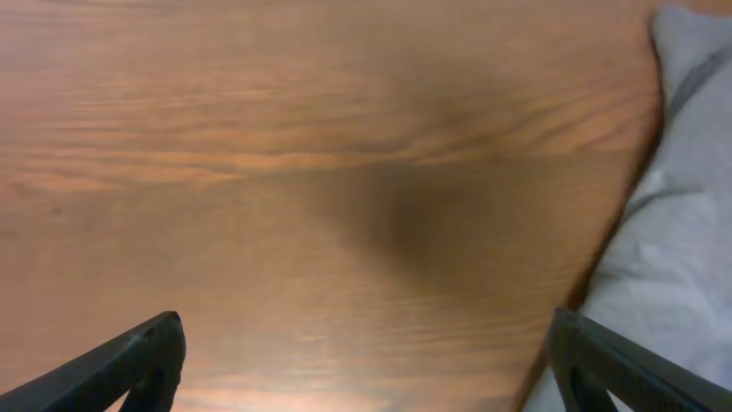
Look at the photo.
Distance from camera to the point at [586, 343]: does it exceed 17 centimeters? Nope
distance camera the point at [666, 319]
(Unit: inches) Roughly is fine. 10 inches
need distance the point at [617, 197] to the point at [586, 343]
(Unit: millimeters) 278 millimeters
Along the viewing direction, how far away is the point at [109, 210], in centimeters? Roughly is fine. 31 centimeters
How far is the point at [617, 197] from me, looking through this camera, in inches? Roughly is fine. 12 inches
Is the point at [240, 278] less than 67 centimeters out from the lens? Yep
